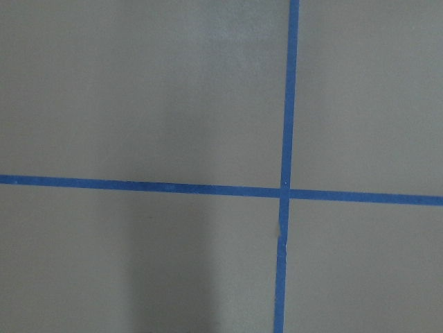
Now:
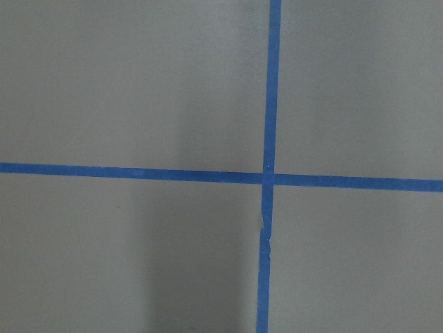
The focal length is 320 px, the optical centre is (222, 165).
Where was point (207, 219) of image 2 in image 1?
[231, 228]
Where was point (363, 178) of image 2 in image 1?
[363, 193]
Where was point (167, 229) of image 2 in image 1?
[195, 237]
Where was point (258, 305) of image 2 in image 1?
[275, 301]
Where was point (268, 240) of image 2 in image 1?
[284, 245]
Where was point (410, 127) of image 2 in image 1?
[402, 151]
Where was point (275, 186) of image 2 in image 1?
[290, 199]
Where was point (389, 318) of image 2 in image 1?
[383, 309]
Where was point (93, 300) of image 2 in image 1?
[127, 301]
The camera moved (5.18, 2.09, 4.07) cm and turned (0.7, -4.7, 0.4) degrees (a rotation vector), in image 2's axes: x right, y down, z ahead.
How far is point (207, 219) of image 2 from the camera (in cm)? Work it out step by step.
Same point in image 1: (231, 228)
Lens distortion: small
Without the rotation = (231, 228) rotated by (-0.7, 4.7, -0.4) degrees = (258, 232)
Parallax in x = 258 − 207 = 51 px
Pixels from centre = 258 − 222 = 36 px
Depth = (focal length × move right − pixels from centre × move ahead) / parallax = (320 × 5.18 − 36 × 4.07) / 51 = (1657.6 − 146.52) / 51 = 1511.08 / 51 = 29.6 cm
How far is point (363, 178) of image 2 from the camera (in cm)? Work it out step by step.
Same point in image 1: (363, 193)
Lens distortion: small
Without the rotation = (363, 193) rotated by (-0.7, 4.7, -0.4) degrees = (396, 197)
Parallax in x = 396 − 363 = 33 px
Pixels from centre = 396 − 222 = 174 px
Depth = (focal length × move right − pixels from centre × move ahead) / parallax = (320 × 5.18 − 174 × 4.07) / 33 = (1657.6 − 708.18) / 33 = 949.42 / 33 = 28.8 cm
